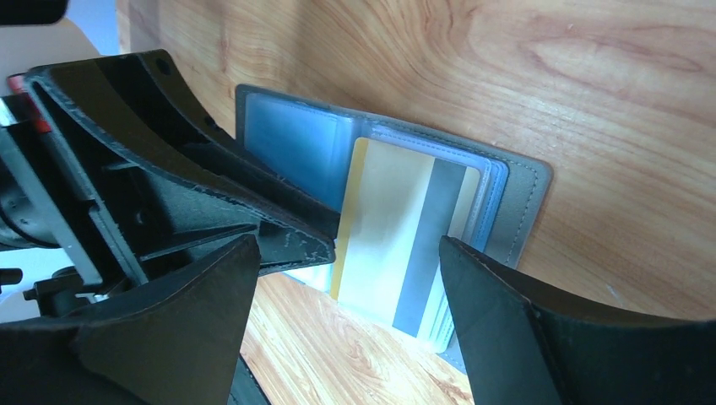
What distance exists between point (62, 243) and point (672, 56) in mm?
216

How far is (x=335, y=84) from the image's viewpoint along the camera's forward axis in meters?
0.200

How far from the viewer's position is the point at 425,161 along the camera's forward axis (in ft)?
0.476

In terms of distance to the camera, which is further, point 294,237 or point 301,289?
point 301,289

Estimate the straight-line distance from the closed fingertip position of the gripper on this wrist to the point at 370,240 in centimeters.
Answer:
2.2

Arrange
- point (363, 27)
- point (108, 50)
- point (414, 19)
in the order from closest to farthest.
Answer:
point (414, 19) → point (363, 27) → point (108, 50)

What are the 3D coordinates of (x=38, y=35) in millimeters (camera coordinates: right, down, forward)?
(-125, -65, 142)

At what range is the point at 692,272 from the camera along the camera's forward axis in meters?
0.104

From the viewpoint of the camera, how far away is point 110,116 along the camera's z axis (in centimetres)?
13.0

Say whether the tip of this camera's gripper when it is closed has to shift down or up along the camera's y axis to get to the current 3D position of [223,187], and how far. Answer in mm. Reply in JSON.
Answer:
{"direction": "up", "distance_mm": 23}

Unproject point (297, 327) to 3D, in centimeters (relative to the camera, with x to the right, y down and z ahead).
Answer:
(-4.4, 9.9, 28.2)

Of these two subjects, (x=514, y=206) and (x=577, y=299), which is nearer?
(x=577, y=299)

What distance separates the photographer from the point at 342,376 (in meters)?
0.249

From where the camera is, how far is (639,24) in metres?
0.103

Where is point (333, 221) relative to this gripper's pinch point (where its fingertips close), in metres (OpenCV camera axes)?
(-0.004, -0.008, 0.020)

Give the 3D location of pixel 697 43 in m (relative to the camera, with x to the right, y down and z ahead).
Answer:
(0.091, -0.042, 0.095)

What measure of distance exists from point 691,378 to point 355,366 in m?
0.214

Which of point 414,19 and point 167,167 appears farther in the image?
point 414,19

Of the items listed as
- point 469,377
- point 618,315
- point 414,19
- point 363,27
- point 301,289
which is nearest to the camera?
point 618,315

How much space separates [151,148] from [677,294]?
0.599 ft

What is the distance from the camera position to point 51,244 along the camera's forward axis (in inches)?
6.62

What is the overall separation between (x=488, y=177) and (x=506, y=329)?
0.067 m

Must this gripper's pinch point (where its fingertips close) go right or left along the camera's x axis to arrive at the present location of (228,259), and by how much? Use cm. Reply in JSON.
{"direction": "left", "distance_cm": 3.3}

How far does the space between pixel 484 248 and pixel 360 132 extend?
7.2 centimetres

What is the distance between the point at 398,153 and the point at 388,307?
7.3 cm

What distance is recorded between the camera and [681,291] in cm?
10.7

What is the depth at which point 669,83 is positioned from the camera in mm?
100
